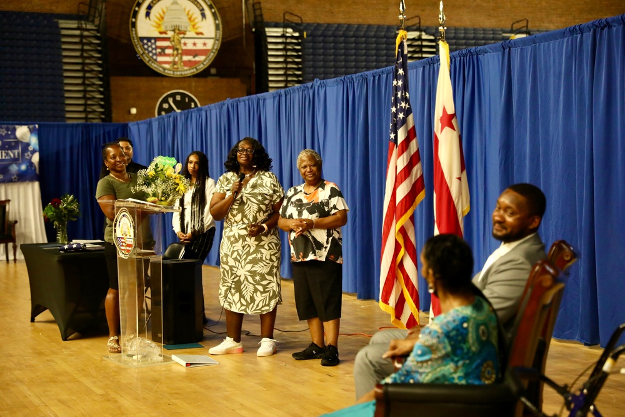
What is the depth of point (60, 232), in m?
7.305
